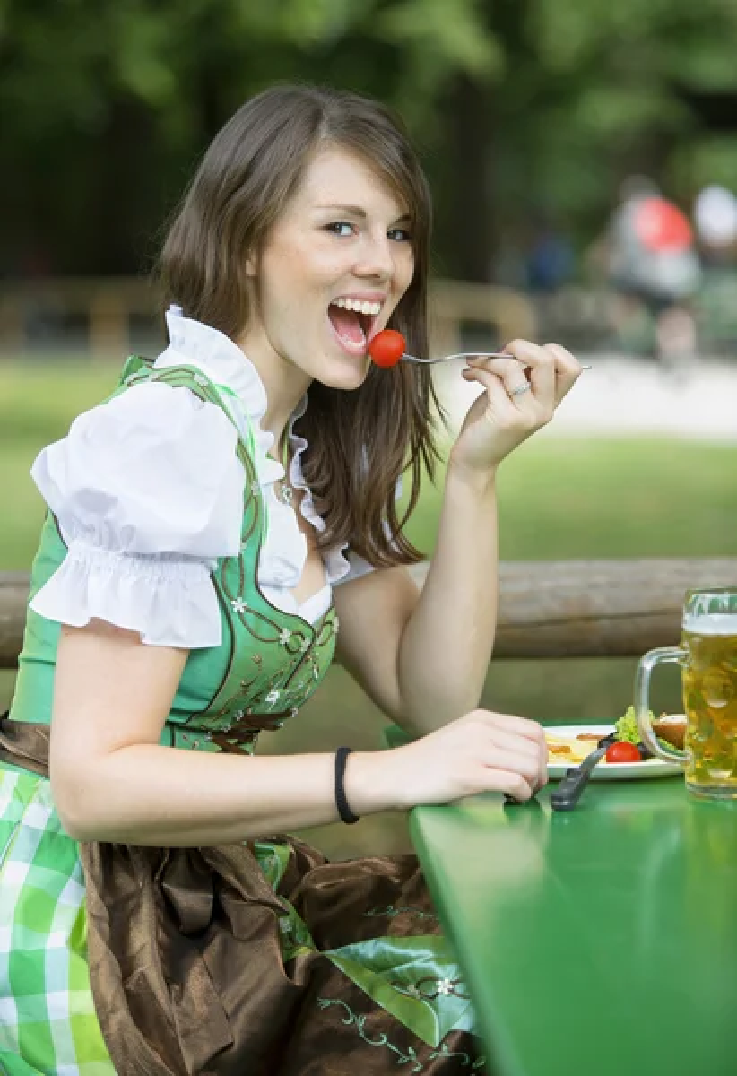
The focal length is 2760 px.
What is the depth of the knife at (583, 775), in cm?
185.6
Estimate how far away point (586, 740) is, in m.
1.912
